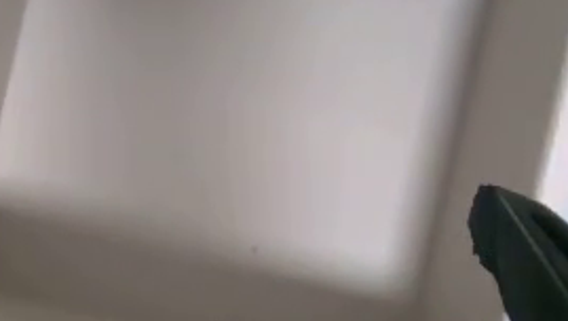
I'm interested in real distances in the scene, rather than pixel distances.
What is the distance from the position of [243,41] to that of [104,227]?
0.550 feet

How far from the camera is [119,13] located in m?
0.500

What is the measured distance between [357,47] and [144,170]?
178mm

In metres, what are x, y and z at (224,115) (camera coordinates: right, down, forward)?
(-0.044, -0.033, 0.508)

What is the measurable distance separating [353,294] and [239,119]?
0.492 ft

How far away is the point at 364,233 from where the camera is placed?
0.520 m

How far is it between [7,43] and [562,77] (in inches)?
13.30

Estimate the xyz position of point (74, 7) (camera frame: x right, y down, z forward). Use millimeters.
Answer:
(-149, -110, 490)

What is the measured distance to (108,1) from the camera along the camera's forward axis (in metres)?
0.498

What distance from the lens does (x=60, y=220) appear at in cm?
47.9

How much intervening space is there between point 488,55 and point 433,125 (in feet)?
0.206

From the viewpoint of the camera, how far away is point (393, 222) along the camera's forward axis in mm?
526

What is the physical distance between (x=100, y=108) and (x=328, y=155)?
16.9cm

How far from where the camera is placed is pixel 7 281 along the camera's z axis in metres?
0.469

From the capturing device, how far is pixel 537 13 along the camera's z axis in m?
0.445

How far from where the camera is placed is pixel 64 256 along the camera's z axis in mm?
478

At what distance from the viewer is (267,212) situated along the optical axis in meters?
0.508

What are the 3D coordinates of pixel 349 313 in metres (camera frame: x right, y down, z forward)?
(0.045, 0.110, 0.505)
